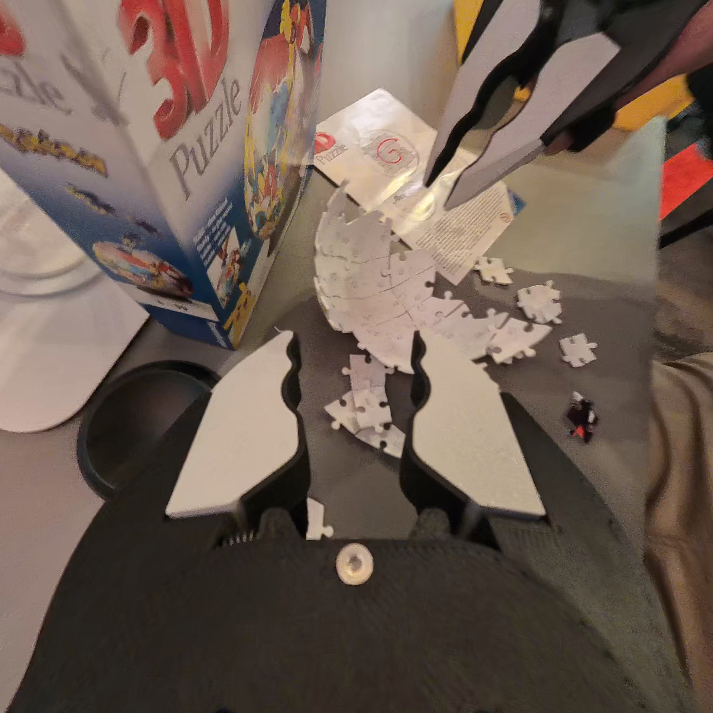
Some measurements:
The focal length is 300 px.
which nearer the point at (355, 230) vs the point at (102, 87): point at (102, 87)
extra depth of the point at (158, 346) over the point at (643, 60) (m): 0.07
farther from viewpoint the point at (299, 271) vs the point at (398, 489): point at (299, 271)
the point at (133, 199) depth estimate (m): 0.09
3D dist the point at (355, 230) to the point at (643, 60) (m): 0.16
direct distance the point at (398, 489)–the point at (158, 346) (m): 0.19
